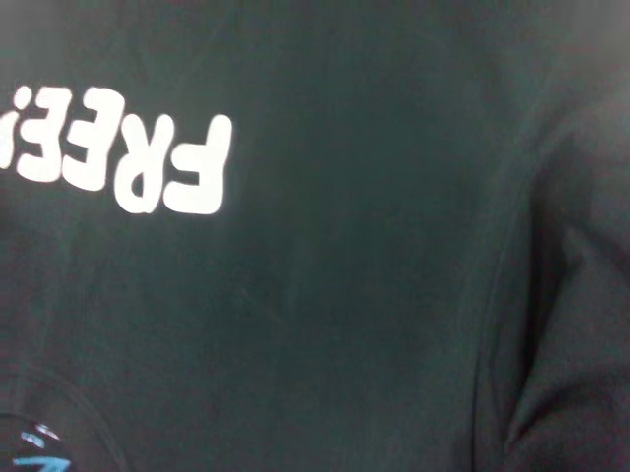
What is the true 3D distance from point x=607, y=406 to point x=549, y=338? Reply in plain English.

Estimated: 2.6 cm.

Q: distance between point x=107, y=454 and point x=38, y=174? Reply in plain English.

Looks like 16.0 cm.

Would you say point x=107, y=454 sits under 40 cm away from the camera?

Yes

